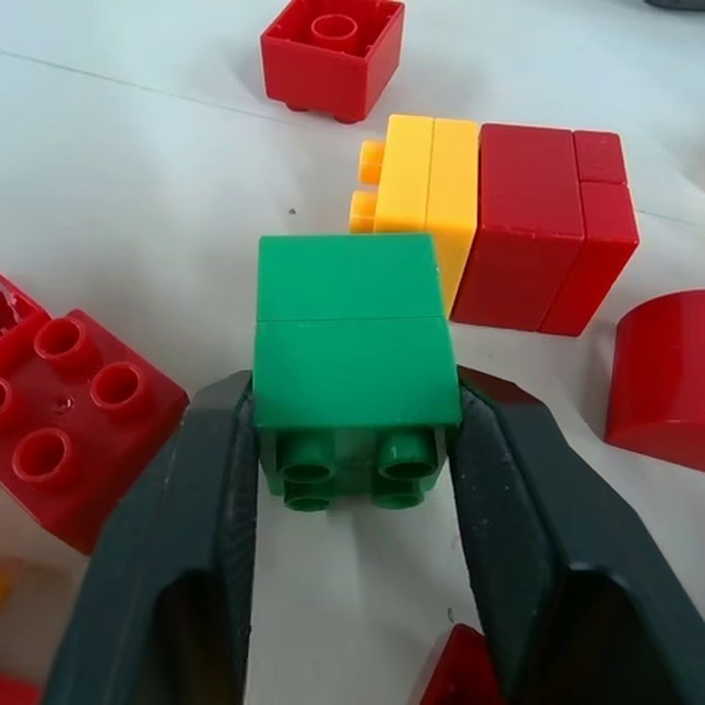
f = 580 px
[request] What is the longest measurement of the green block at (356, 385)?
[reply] It measures roughly 4.6 centimeters.
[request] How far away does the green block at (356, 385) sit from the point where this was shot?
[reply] Depth: 8.7 centimeters.
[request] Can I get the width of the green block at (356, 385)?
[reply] 3.1 centimeters
